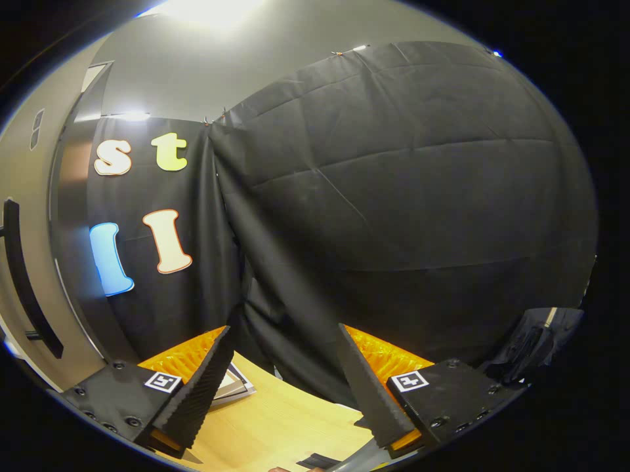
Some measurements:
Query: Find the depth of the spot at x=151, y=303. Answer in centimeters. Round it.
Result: 58cm.
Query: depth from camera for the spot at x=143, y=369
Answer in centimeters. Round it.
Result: 5cm.
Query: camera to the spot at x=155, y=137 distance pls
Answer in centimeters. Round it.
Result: 72cm.
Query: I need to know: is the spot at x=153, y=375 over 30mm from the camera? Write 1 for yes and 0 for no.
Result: 1
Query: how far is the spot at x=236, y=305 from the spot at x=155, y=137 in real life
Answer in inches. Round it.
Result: 42in.
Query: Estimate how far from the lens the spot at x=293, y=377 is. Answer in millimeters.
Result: 815mm.
